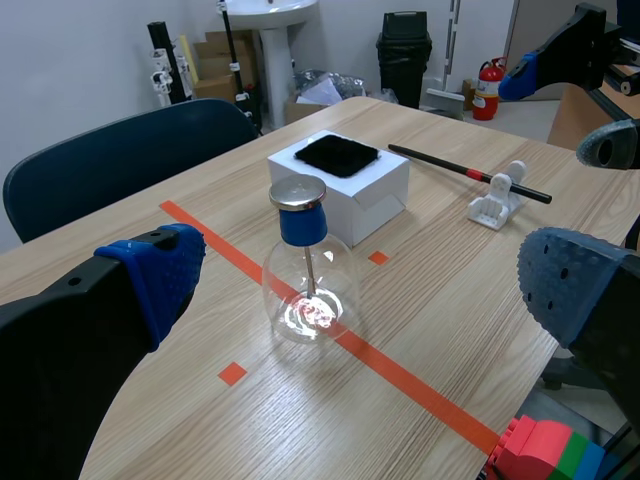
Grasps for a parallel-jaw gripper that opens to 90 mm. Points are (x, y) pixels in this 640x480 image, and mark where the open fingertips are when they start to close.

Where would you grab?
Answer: [[482, 192], [556, 206]]

